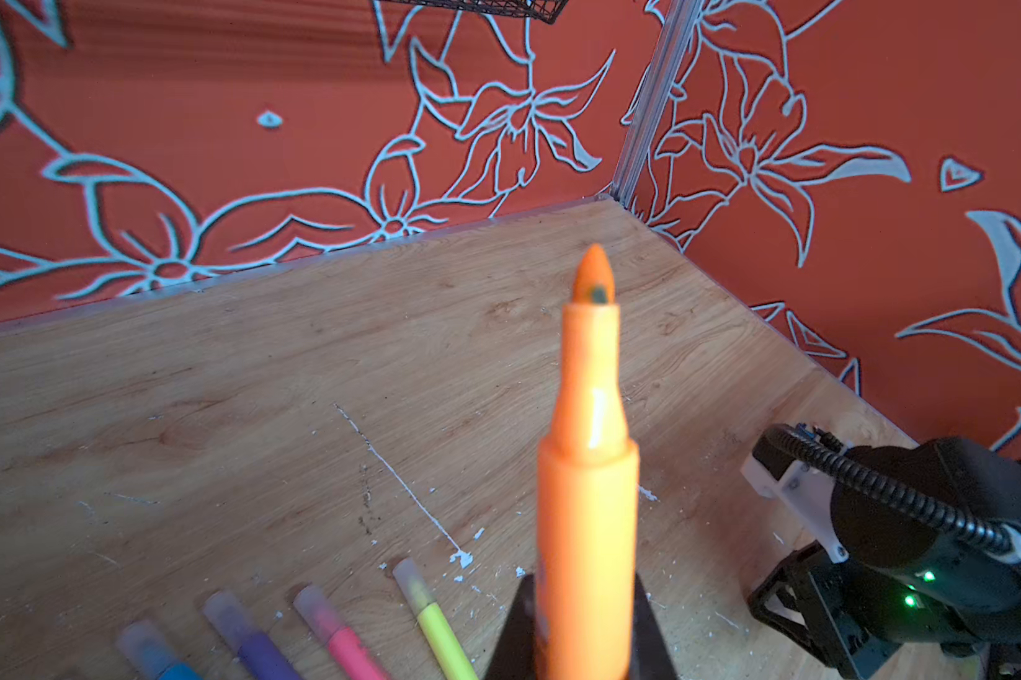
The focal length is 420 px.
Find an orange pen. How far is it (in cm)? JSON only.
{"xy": [587, 468], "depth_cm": 5.8}
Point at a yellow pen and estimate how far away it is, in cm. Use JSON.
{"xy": [446, 649], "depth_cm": 27.5}
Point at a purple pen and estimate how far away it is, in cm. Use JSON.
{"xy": [277, 677], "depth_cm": 24.6}
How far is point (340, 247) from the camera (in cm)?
52.9
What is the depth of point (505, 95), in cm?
55.0
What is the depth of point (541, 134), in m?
0.633
